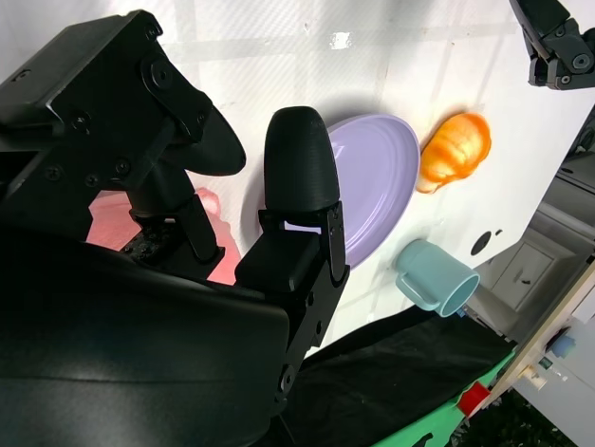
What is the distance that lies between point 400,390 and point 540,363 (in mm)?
1902

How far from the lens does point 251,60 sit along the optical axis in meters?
0.27

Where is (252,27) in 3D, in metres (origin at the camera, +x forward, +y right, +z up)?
(0.253, -0.030, 0.132)

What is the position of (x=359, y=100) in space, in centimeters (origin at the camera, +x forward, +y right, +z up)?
(33.9, 5.6, 11.2)

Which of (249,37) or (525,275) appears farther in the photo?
(525,275)

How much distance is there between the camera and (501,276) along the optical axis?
2068mm

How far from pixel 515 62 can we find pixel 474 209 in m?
0.24

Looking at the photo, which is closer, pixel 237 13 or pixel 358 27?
pixel 237 13

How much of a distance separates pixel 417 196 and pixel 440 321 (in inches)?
28.41

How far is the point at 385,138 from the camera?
36.4 centimetres

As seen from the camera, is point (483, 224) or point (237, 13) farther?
point (483, 224)

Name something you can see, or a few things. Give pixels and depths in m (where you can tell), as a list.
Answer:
- plate (381,177): 0.402 m
- doll (106,225)

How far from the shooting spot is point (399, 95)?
0.36m

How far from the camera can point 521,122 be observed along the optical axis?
0.54 meters

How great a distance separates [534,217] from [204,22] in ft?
7.46

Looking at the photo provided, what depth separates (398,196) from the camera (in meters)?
0.42

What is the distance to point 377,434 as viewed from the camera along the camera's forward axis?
2.609 feet

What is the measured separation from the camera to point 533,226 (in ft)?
6.79
